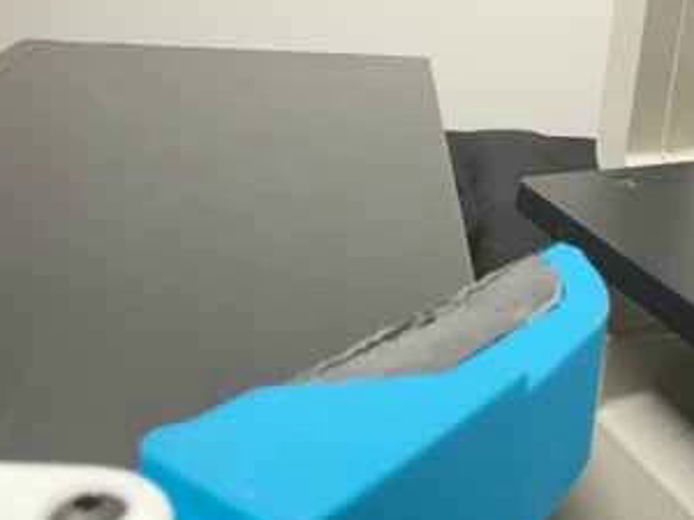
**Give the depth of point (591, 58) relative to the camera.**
40.0 inches

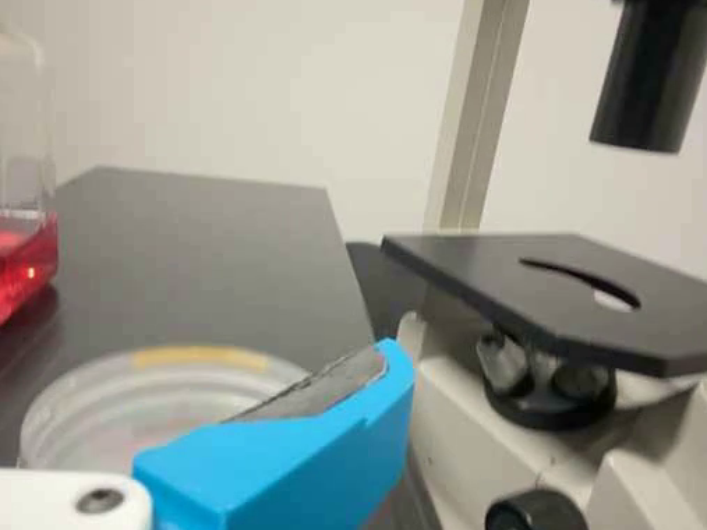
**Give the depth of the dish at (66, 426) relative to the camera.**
7.3 inches

